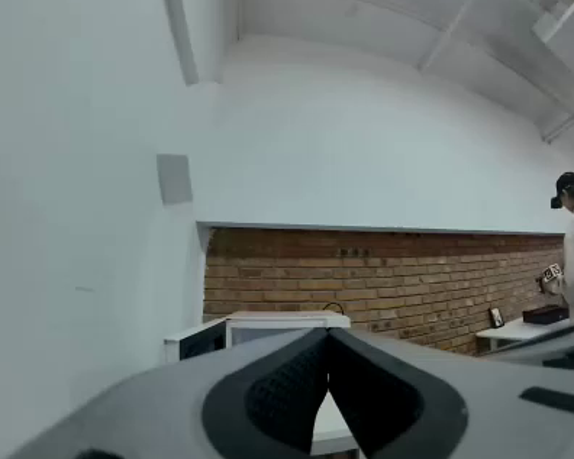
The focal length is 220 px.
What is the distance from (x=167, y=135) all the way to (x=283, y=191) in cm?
61.5

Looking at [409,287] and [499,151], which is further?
[499,151]

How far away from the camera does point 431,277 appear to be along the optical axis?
3.676 ft

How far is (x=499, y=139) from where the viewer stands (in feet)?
4.490

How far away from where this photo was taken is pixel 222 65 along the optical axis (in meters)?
1.327

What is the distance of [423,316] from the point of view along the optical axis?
3.460 ft

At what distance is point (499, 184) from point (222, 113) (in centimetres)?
203.0

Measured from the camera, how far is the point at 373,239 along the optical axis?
1176 millimetres

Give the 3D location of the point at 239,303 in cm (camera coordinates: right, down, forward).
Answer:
(-23.6, 36.3, 106.1)

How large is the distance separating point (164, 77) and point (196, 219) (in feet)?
2.180

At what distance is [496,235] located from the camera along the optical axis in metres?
1.220

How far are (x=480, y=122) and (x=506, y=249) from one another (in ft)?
3.965

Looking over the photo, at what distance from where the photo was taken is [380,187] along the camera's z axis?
1086 millimetres

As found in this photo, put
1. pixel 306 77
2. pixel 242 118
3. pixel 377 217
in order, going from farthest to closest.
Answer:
pixel 306 77 > pixel 242 118 > pixel 377 217

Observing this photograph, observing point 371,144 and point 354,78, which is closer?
point 371,144

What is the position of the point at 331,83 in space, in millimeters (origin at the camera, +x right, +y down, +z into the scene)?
(281, -1026, 1323)

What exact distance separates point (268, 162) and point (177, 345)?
3.002ft

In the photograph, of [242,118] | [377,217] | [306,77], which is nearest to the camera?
[377,217]

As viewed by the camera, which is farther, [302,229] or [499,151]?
[499,151]

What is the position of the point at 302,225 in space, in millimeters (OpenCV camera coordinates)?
(70, -20, 1025)

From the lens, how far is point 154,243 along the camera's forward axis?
0.902 m

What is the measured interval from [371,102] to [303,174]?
80.6 centimetres

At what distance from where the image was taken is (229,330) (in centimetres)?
69.6
